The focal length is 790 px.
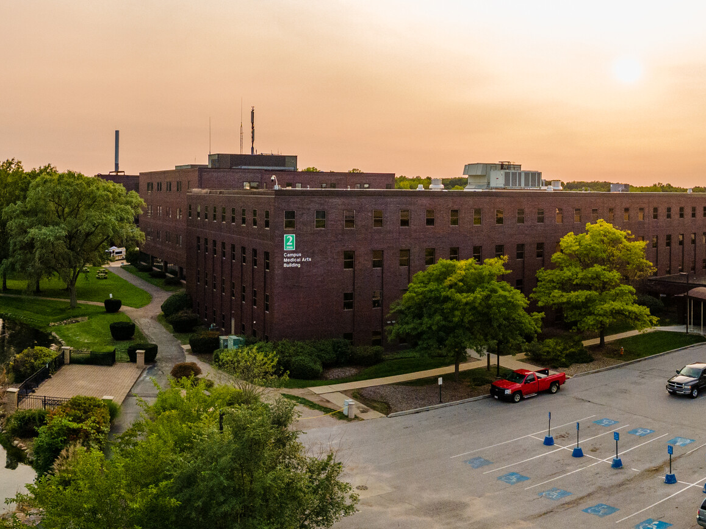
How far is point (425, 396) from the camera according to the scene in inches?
1774

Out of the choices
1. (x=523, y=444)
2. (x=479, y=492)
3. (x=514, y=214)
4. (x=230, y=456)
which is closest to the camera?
(x=230, y=456)

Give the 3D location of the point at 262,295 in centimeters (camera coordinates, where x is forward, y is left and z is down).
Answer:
(5467, 636, 215)

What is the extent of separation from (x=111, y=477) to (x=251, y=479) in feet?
11.4

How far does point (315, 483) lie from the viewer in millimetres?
22263

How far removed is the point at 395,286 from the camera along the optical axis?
2256 inches

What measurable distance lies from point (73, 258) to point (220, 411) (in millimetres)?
53640

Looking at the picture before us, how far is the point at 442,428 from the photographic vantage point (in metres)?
39.4

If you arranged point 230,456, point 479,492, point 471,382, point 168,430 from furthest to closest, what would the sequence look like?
point 471,382 > point 479,492 > point 168,430 > point 230,456

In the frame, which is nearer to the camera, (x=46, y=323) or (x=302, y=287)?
(x=302, y=287)

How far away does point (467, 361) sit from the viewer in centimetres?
5427

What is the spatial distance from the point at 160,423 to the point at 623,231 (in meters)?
45.0

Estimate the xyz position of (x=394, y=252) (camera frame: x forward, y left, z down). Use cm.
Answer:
(5726, -289, -85)

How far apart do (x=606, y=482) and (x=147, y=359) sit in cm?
3096

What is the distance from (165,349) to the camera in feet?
186

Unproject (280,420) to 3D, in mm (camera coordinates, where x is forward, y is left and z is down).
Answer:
(23242, 2157, 4635)

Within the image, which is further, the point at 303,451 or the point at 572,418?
the point at 572,418

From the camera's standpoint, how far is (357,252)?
55.4 metres

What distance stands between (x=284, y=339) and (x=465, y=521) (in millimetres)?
26219

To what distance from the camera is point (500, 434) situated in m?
38.7

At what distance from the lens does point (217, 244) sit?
209 feet

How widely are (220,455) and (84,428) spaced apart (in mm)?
16073
